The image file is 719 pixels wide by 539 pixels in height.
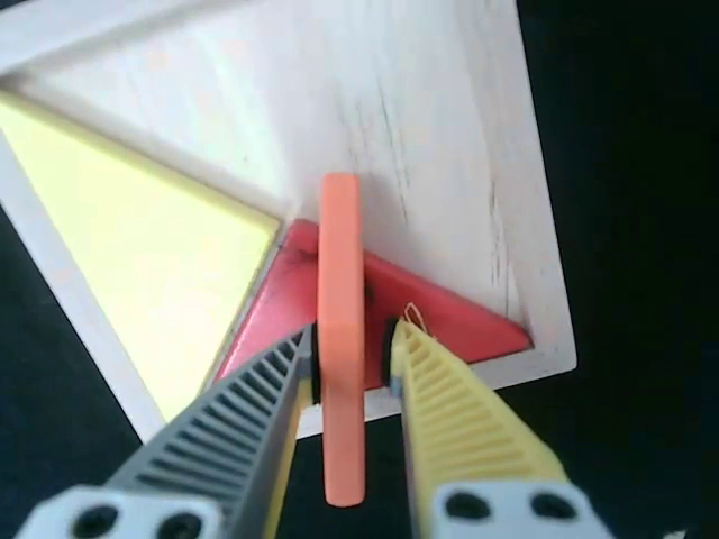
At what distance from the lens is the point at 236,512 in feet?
0.239

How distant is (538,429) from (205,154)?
0.387 ft

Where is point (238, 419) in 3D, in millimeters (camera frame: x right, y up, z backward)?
(-19, -28, -92)

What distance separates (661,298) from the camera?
132 millimetres

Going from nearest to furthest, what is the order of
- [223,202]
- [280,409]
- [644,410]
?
[280,409] < [223,202] < [644,410]

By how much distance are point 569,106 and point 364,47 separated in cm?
4.7

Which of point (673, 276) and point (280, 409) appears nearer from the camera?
point (280, 409)

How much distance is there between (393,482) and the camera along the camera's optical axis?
154mm

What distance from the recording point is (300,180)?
0.120m

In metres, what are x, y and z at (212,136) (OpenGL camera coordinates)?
(-0.031, 0.029, -0.116)

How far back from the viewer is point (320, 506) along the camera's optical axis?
0.158 m

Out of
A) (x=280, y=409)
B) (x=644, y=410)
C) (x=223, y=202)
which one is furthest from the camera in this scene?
(x=644, y=410)

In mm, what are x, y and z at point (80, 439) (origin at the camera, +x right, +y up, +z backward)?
(-77, -51, -148)

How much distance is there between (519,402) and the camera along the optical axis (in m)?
0.144

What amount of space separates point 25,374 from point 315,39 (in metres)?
0.117

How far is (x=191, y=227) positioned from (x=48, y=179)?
0.034m

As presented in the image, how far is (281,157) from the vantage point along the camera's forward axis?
118 mm

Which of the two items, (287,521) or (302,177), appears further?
(287,521)

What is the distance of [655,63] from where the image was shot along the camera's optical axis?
4.37 inches

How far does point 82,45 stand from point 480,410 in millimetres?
111

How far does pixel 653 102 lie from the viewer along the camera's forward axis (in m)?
0.114

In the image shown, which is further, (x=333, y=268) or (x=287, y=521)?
(x=287, y=521)

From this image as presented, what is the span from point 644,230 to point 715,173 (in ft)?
0.065
